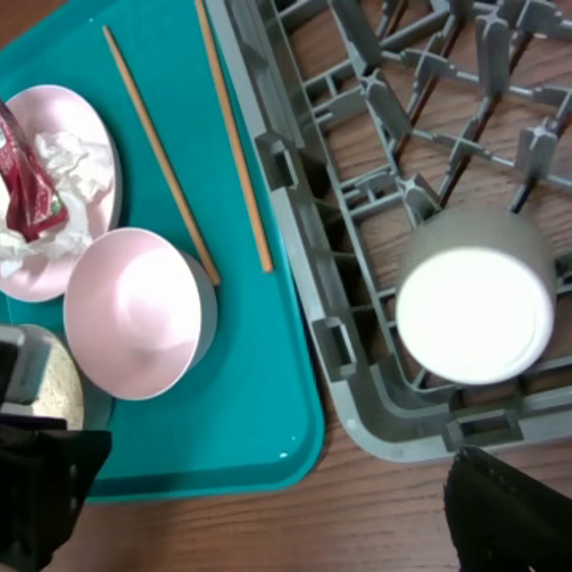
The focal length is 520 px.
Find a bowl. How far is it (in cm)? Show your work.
Location: (142, 302)
Edges: (80, 258), (189, 367)
Size in the image = sqrt((189 - 80)**2 + (367 - 258)**2) = 154 px
Actual size ~ 11.7 cm
Depth = focal length * actual size / size in the image = 520 * 11.7 / 154 = 39.5 cm
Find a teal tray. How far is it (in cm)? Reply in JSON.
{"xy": [223, 437], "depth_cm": 38.3}
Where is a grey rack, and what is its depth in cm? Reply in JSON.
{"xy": [409, 418], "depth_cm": 25.6}
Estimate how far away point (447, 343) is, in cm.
20.8
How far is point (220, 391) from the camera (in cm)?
38.3
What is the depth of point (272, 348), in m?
0.362
